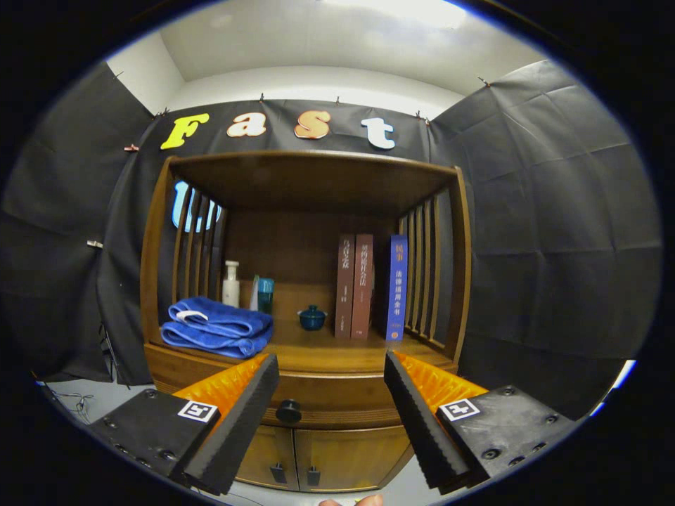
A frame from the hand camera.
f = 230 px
camera to the countertop at 327,351 distance pls
38 cm
The wooden cabinet at 299,337: more than 19 cm from the lens or not?
yes
Range to pixel 234,246?
63 cm
